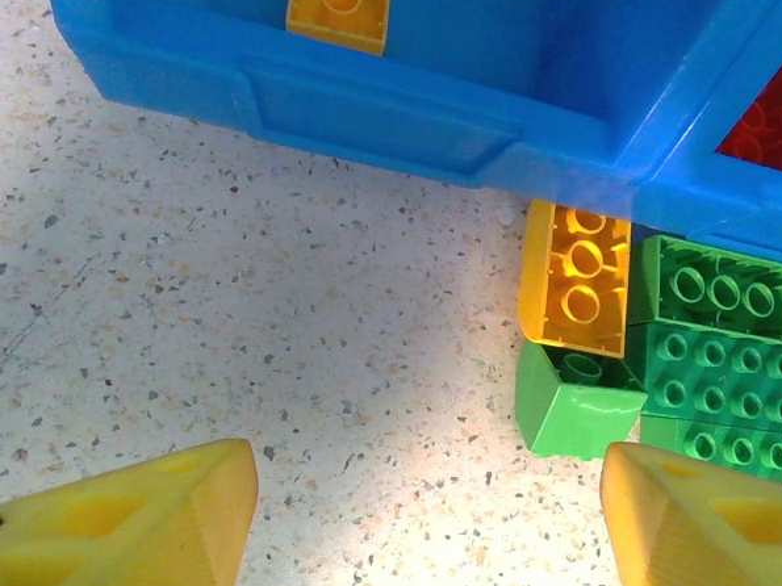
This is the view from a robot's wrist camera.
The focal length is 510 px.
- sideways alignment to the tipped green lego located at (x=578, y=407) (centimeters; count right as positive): 4.6
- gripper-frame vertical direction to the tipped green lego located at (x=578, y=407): down
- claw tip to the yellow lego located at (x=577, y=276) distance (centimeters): 10.0
